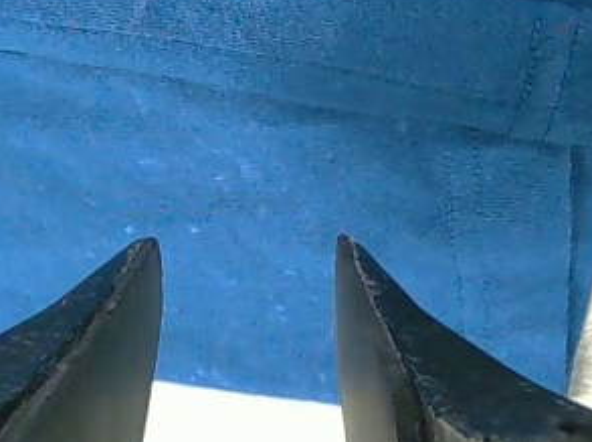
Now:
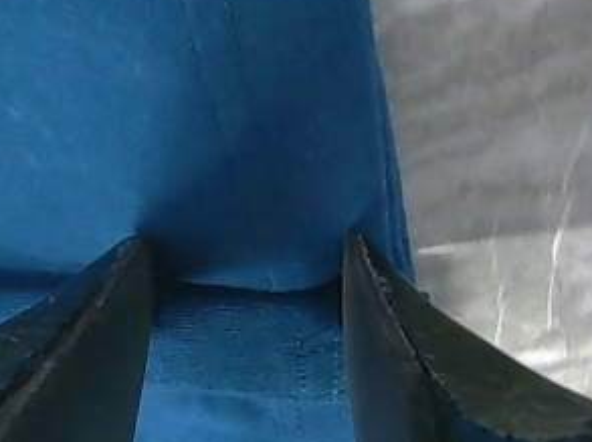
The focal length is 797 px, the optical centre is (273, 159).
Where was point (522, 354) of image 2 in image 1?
out of view
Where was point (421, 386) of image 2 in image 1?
on the gripper
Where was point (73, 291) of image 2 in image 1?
on the gripper
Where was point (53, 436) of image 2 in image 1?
on the gripper
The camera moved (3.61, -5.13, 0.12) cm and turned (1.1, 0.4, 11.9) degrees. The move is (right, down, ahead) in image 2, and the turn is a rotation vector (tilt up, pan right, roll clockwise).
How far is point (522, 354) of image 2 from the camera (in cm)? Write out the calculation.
Match in image 1: out of view, so can't triangulate
Estimated depth ≈ 16.7 cm
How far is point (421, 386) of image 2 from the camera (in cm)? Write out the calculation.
Match in image 1: it moves with the camera, so can't triangulate
Estimated depth ≈ 8.0 cm
